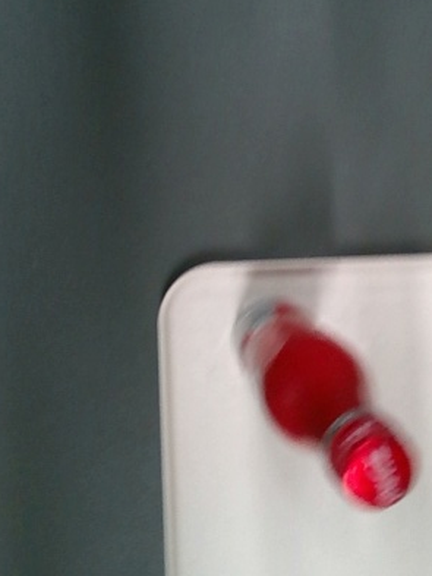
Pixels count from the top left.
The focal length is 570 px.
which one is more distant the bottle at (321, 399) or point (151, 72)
point (151, 72)
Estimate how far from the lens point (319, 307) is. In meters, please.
0.367 meters
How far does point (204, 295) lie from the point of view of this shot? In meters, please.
0.359 meters
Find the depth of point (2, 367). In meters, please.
0.356 meters
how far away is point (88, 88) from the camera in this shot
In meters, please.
0.340 meters
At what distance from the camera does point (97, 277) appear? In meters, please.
0.354 meters
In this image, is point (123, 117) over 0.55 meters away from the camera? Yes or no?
no
